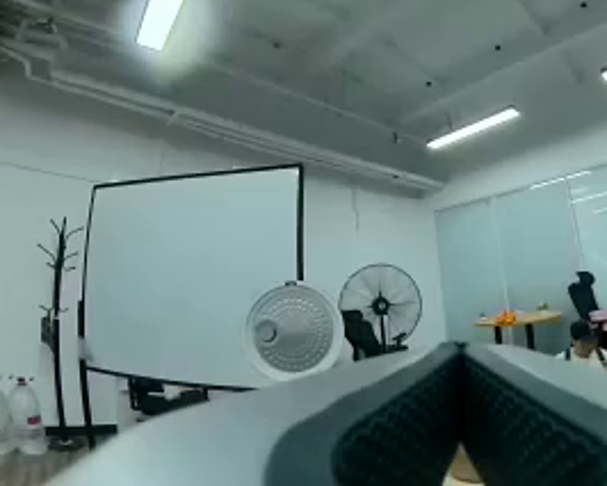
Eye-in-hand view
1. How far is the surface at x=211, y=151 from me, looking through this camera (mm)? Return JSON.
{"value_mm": 3827}
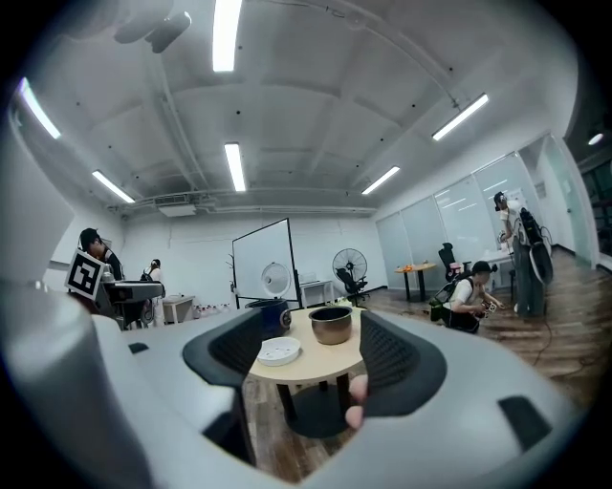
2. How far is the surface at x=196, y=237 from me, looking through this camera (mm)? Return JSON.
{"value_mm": 3294}
